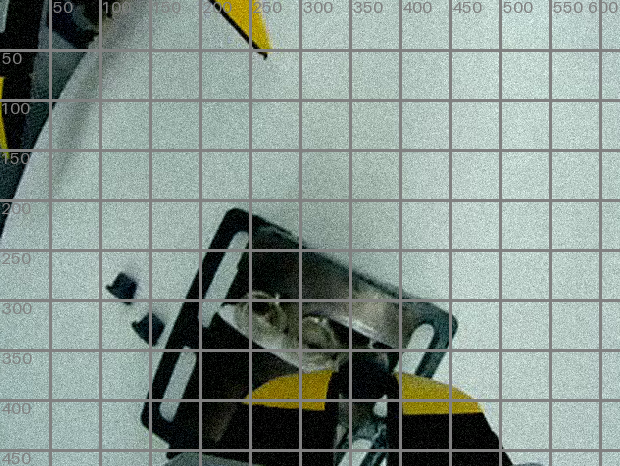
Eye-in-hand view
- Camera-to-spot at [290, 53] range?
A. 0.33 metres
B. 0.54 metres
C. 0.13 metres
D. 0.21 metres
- D
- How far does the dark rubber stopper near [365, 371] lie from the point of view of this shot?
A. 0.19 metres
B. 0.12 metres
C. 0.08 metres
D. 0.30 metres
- B
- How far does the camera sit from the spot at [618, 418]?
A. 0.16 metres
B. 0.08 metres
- A
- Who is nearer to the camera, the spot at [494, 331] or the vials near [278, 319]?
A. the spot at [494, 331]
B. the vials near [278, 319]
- B
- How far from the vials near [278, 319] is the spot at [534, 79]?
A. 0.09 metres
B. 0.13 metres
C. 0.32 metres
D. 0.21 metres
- D
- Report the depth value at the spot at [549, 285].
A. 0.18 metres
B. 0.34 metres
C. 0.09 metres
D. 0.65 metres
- A
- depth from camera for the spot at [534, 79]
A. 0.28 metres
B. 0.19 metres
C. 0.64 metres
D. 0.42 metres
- B
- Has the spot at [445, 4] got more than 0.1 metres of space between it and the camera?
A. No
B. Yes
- B
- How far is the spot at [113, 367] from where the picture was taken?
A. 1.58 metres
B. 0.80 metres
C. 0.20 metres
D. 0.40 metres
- C
